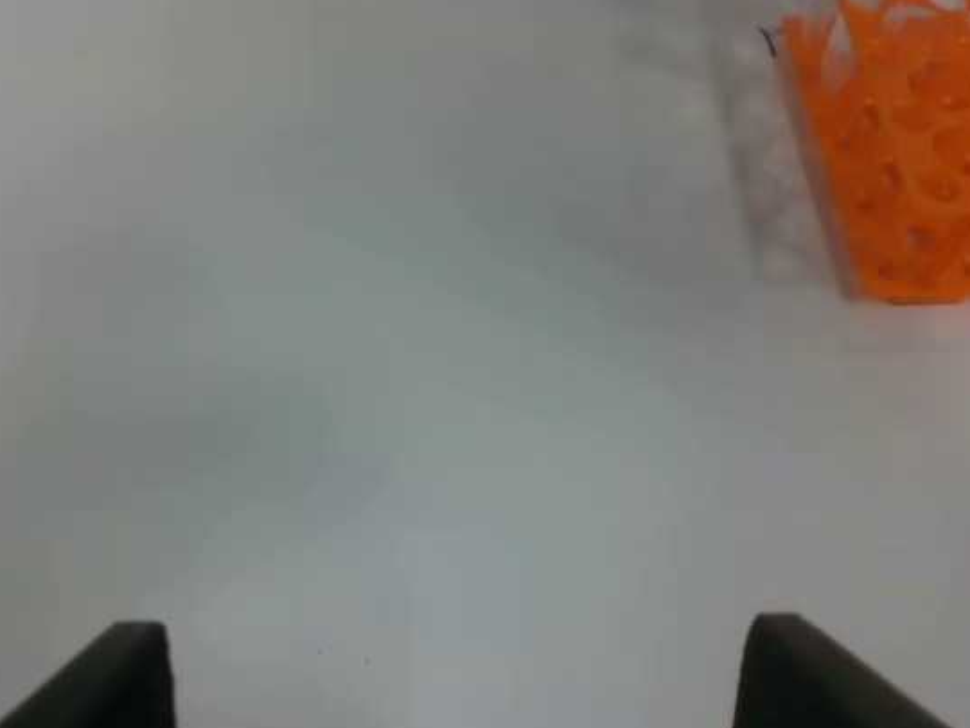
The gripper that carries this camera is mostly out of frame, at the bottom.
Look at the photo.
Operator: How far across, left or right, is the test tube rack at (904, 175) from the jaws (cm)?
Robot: Right: 17.8cm.
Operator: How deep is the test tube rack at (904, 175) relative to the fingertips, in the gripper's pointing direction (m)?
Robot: 0.316m.
